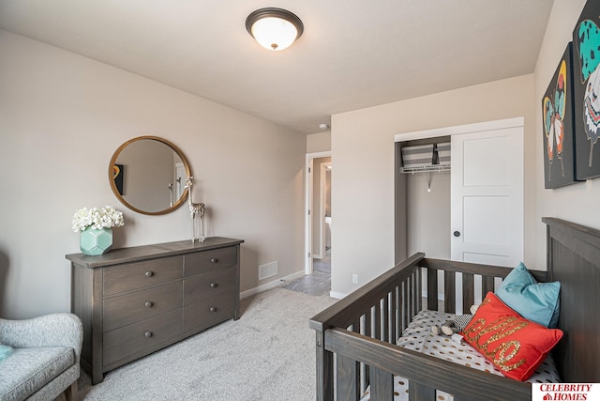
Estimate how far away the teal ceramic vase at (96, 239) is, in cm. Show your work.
Endpoints: (79, 241), (112, 241)
Real size: about 25.4 cm
Apparent size = 112 - 79 = 33 px
Focal length: about 270 px
Distance = focal length * real size / apparent size = 270 * 25.4 / 33 = 207.8 cm
